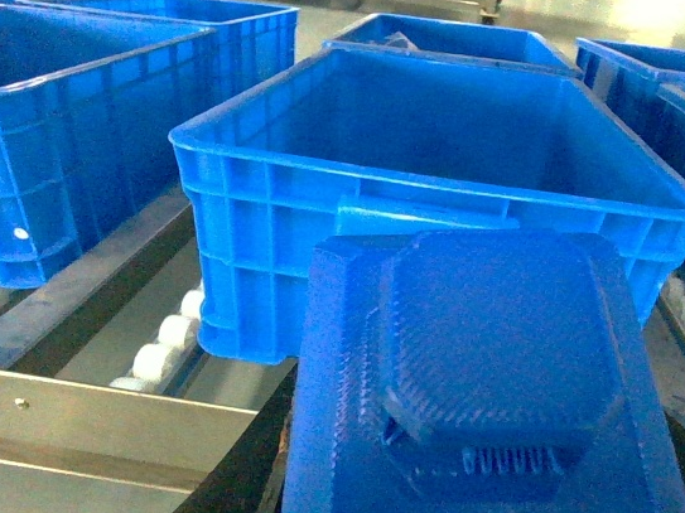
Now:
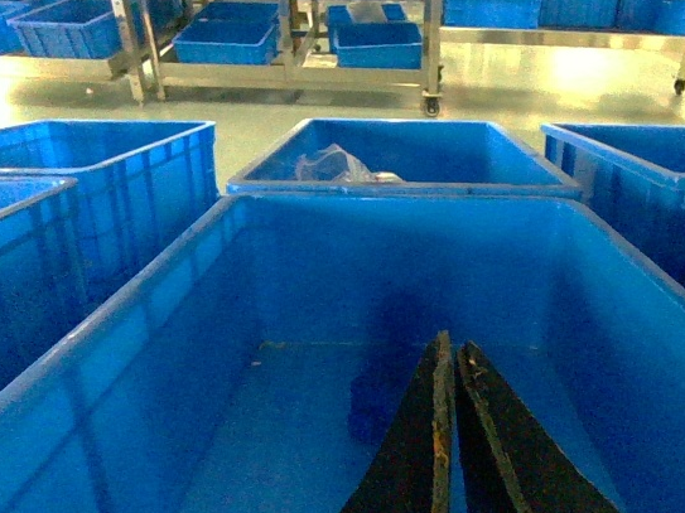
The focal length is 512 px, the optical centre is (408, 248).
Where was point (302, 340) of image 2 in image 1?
[364, 164]
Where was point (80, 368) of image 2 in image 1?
[269, 99]
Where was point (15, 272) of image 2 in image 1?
[184, 82]
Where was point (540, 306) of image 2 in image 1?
[540, 157]
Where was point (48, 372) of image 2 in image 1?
[260, 92]
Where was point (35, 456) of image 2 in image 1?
[255, 129]
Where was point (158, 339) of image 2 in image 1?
[294, 111]
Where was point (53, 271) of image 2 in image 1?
[201, 90]
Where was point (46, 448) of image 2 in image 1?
[258, 128]
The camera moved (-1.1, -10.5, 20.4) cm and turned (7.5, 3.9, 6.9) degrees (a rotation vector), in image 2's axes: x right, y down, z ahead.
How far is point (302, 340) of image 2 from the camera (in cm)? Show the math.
Match in image 1: (364, 164)
Lens distortion: small
With the camera's turn undone = (364, 164) rotated by (-7.5, -3.9, -6.9) degrees = (324, 239)
Shift in y = 239 - 340 = -101 px
Pixels from centre = 239 - 248 = -9 px
Depth = (focal length * move down - pixels from centre * move ahead) / shift = (512 * (-10.5) - (-9) * 20.4) / (-101) = (-5376 - (-183.6)) / (-101) = -5192.4 / (-101) = 51.4 cm
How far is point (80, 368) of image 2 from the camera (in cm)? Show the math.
Match in image 1: (269, 99)
Lens distortion: small
With the camera's turn undone = (269, 99) rotated by (-7.5, -3.9, -6.9) degrees = (222, 186)
Shift in y = 186 - 368 = -182 px
Pixels from centre = 186 - 248 = -62 px
Depth = (focal length * move down - pixels from centre * move ahead) / shift = (512 * (-10.5) - (-62) * 20.4) / (-182) = (-5376 - (-1264.8)) / (-182) = -4111.2 / (-182) = 22.6 cm
